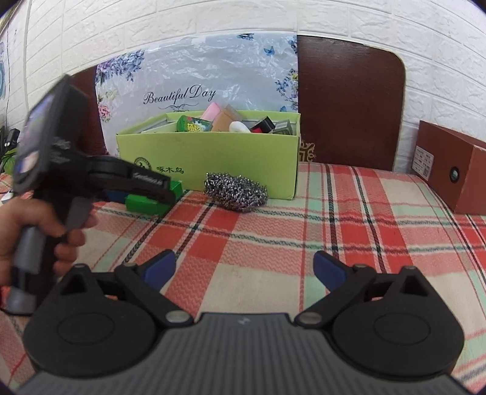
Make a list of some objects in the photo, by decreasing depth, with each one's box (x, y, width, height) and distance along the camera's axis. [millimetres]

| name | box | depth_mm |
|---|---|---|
| dark brown wooden chair | [73, 65, 35, 90] | 522 |
| pink block | [200, 102, 21, 20] | 382 |
| floral plastic bag | [95, 32, 203, 123] | 362 |
| dark brown wooden chair | [298, 36, 107, 134] | 344 |
| green snack package | [177, 115, 35, 17] | 329 |
| brown cardboard box | [211, 105, 31, 27] | 321 |
| green box | [125, 181, 58, 36] | 273 |
| green box | [117, 111, 183, 89] | 270 |
| white oval object | [229, 121, 22, 12] | 264 |

